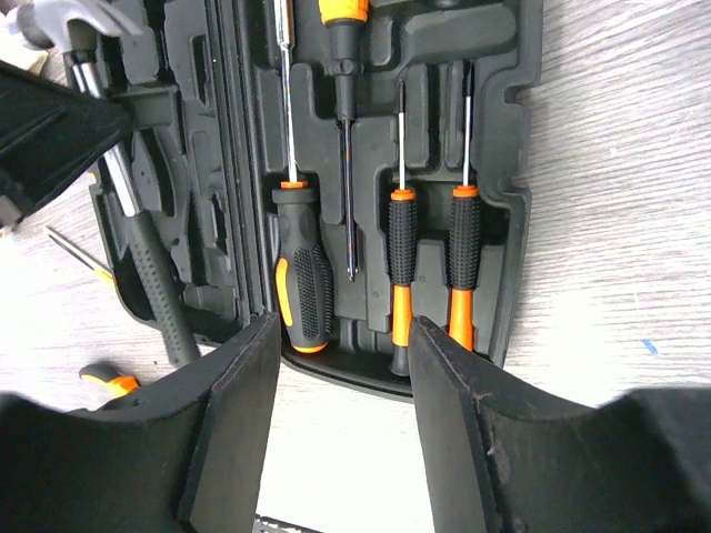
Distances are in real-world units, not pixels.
Prompt: distance point (192, 473) and point (488, 160)
Response: roughly 15.0 cm

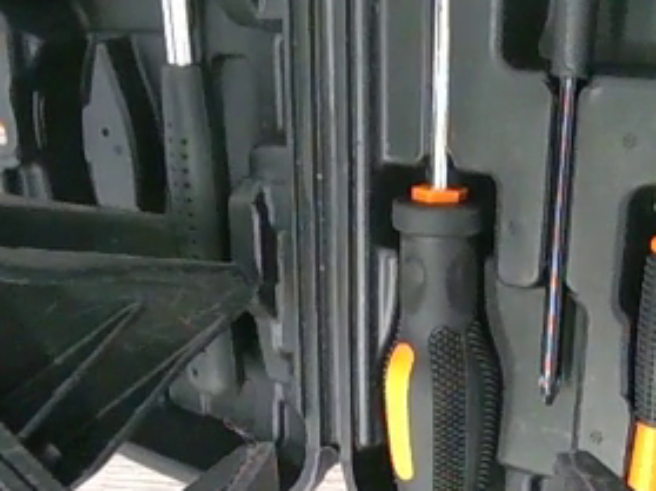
Prompt: distance point (88, 271) and point (245, 193)
Response: roughly 6.0 cm

